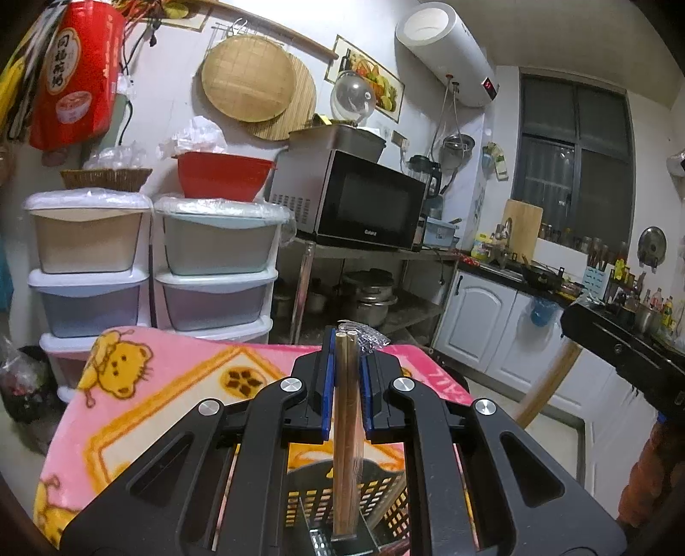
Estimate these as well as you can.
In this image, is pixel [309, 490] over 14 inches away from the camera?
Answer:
No
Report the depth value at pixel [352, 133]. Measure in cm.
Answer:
Roughly 72.8 centimeters
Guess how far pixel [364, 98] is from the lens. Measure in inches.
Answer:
Roughly 40.2 inches
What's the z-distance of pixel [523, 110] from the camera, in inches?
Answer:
Roughly 63.5 inches
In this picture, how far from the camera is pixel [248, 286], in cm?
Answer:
Roughly 64.1 centimeters
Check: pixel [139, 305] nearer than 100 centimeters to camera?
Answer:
Yes
